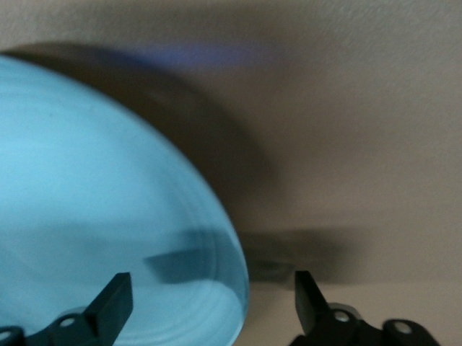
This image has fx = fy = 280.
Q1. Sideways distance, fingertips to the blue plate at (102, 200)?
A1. 53 mm left

